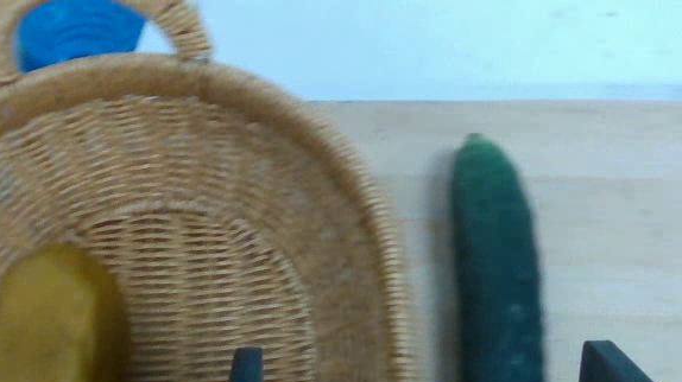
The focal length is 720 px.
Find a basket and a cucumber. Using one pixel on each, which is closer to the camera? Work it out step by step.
Basket: at (237, 218), depth ≈ 36.9 cm
Cucumber: at (493, 231), depth ≈ 32.0 cm
Depths: 32.0 < 36.9
Closer to the camera: cucumber
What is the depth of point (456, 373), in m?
0.335
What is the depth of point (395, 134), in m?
0.375
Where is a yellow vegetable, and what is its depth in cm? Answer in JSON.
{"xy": [60, 335], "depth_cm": 30.6}
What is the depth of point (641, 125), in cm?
35.9
